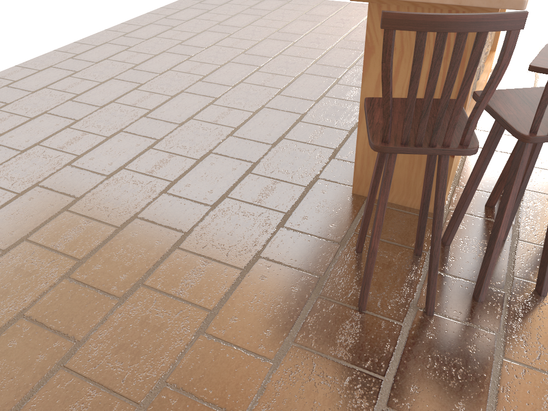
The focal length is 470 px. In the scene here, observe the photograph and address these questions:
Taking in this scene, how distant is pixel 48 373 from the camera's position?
1958 millimetres

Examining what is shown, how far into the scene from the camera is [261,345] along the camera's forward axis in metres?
2.04

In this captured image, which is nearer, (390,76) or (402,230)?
(390,76)

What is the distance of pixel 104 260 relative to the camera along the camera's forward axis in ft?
8.21

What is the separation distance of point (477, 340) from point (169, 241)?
160 centimetres

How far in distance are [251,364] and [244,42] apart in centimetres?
421

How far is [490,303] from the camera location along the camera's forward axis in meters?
2.20

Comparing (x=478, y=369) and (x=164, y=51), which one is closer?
(x=478, y=369)

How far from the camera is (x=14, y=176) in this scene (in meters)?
3.19

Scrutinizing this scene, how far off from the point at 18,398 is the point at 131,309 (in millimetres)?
560

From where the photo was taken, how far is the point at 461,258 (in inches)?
96.0

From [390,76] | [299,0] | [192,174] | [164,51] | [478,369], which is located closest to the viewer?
[390,76]

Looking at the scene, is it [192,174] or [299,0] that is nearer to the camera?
[192,174]

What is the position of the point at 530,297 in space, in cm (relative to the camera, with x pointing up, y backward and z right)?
(-43, -222, 120)

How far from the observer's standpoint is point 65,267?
2.47 meters

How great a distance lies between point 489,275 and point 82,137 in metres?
2.97

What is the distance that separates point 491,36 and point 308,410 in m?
3.32

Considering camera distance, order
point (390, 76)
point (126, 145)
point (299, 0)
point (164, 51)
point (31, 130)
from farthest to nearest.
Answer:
point (299, 0)
point (164, 51)
point (31, 130)
point (126, 145)
point (390, 76)

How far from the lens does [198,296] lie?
7.47 ft

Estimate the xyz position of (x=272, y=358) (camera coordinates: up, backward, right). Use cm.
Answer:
(-64, -199, -1)

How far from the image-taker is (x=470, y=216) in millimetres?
2714

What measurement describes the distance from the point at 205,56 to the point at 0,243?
10.0ft

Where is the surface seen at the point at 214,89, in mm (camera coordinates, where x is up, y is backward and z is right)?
(1046, -4283, -534)
